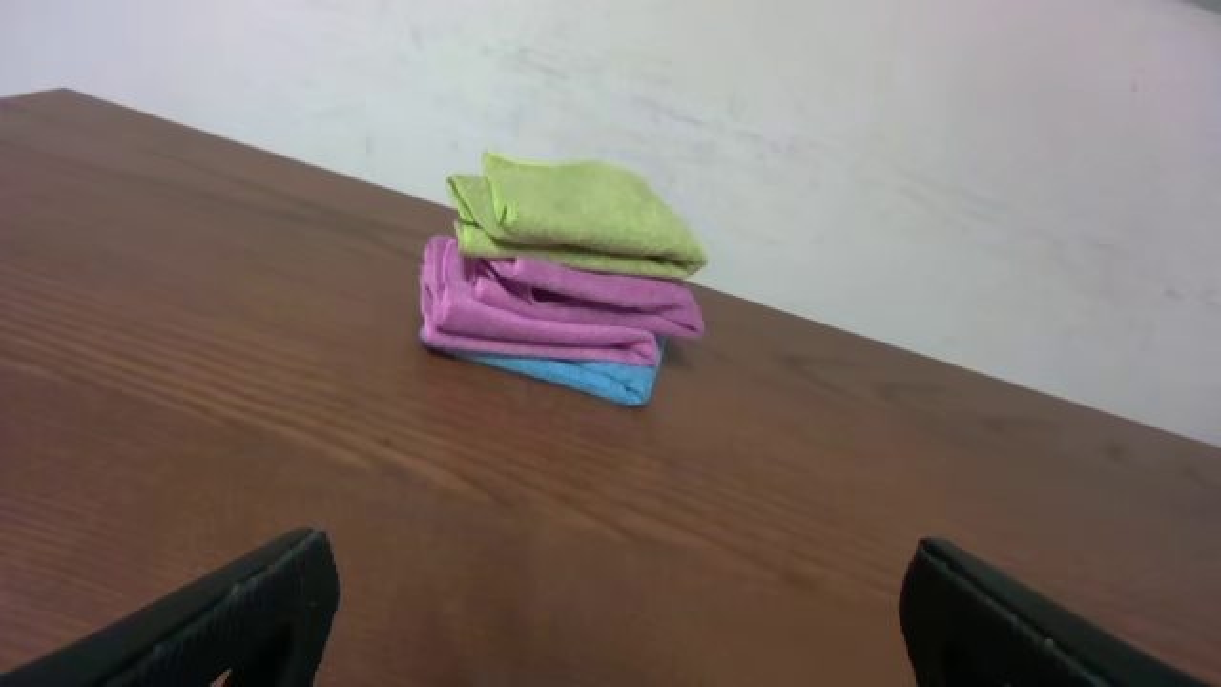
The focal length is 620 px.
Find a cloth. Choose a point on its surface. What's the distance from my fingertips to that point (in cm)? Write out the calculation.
Where the fingertips would meet: at (610, 564), depth ≈ 9.5 cm
Cloth: at (579, 216), depth ≈ 38.6 cm
Forward = object depth - fingertip depth = 38.6 - 9.5 = 29.1 cm
Right of the fingertips ≈ -2.2 cm
Down from the fingertips ≈ -11.3 cm
Total distance = √(forward² + right² + down²) = √(29.1² + (-2.2)² + (-11.3)²) = 31.3 cm
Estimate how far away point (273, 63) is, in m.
0.577
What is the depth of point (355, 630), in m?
0.237
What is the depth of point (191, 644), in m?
0.065
